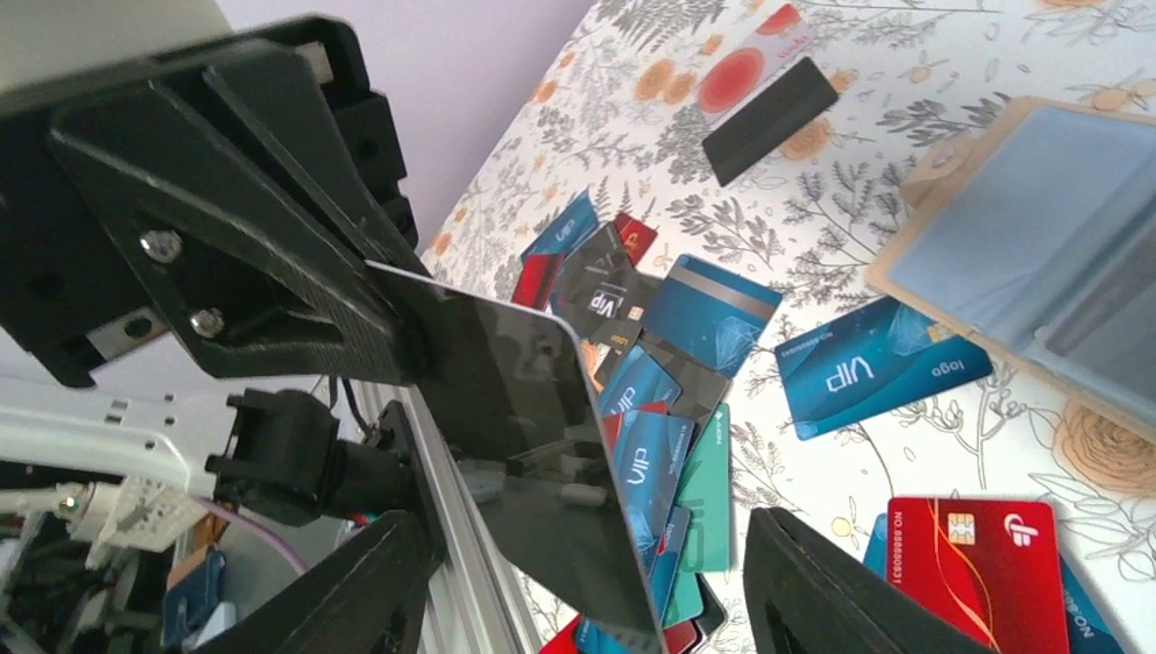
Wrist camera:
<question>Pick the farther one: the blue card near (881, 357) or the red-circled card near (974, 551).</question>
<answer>blue card</answer>
